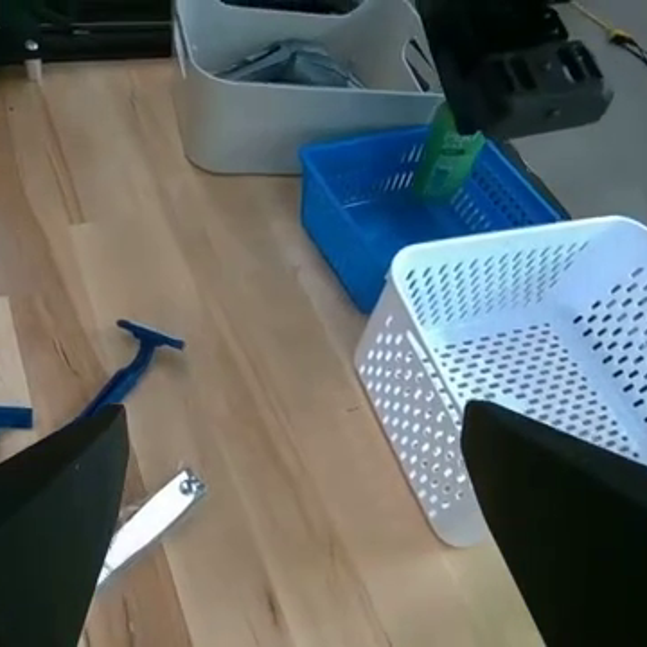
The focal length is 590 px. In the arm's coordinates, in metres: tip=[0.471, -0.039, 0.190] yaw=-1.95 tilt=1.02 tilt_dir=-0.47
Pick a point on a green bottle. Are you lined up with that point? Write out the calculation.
Green bottle: pixel (452, 150)
Going straight down, the gripper lands at: (209, 624)
Gap right in the image ≈ 0.145 m
Gap up in the image ≈ 0.286 m
Image right, in the arm's axes = (cos(yaw), sin(yaw)) = (cos(-1.95), sin(-1.95)) = (-0.370, -0.929)
Image up, in the arm's axes = (-sin(yaw), cos(yaw)) = (0.929, -0.370)
Move = gap right × image right + gap up × image up = 0.145 × (-0.370, -0.929) + 0.286 × (0.929, -0.370) = (0.212, -0.241) m
New position = tip + move = (0.471, -0.039) + (0.212, -0.241) = (0.683, -0.280) m
Distance to move = √(0.212² + (-0.241)²) = 0.321 m
Lined up (within 0.02 m)? 0.321 ≥ 0.02, so no
